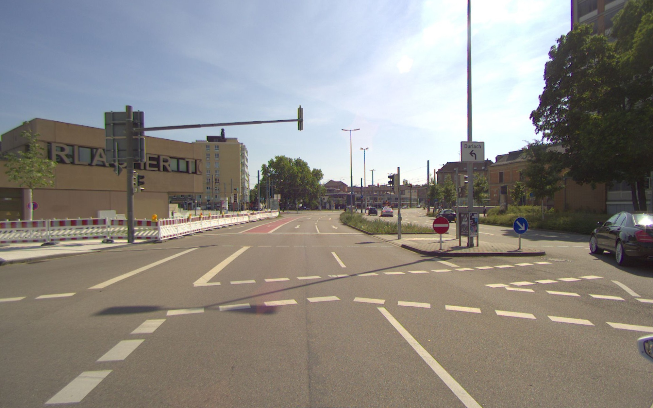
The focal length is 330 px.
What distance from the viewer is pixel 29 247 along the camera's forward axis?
466 inches

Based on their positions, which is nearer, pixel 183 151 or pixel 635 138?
pixel 635 138

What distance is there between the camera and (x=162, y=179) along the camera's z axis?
3027 cm

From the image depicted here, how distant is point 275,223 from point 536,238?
59.7ft

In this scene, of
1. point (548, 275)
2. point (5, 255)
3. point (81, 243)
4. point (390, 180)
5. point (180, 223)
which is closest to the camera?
point (548, 275)

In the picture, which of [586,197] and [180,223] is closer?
[180,223]

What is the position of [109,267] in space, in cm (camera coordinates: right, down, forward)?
(-523, 139, 798)

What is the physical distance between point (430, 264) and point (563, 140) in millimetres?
33362

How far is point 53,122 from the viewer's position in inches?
935

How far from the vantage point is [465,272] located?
7.83 meters

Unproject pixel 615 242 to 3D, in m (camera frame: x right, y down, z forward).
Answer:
(8.02, 0.99, 9.38)

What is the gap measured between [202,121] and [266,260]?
32.9 feet

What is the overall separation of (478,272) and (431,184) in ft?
184

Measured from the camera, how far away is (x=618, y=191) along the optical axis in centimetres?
3851

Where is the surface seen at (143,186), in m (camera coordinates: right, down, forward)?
(-16.05, -1.67, 28.97)

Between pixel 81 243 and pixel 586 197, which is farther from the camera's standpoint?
pixel 586 197

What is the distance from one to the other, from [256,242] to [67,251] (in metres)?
6.33

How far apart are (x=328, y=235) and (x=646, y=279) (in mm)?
11591

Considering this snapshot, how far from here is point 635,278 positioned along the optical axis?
7226mm

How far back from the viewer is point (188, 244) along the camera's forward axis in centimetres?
1242

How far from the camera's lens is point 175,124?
15841 millimetres

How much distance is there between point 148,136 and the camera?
95.8 feet

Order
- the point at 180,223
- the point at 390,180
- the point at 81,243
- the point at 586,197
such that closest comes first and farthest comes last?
the point at 81,243, the point at 390,180, the point at 180,223, the point at 586,197
